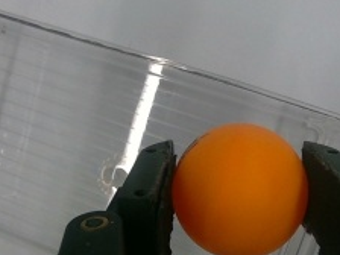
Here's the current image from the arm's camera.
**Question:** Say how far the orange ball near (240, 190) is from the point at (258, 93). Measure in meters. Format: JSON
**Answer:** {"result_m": 0.149}

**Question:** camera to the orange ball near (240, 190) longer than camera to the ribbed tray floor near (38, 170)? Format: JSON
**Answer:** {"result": false}

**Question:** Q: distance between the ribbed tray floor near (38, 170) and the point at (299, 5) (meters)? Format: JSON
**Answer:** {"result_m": 0.219}

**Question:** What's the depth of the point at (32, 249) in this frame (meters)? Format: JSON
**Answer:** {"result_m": 0.266}

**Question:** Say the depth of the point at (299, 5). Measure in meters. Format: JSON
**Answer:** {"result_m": 0.204}

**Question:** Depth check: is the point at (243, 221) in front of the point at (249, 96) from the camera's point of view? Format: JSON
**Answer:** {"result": true}

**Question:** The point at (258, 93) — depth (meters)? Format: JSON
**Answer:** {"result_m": 0.212}

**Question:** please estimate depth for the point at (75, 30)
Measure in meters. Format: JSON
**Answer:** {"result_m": 0.249}

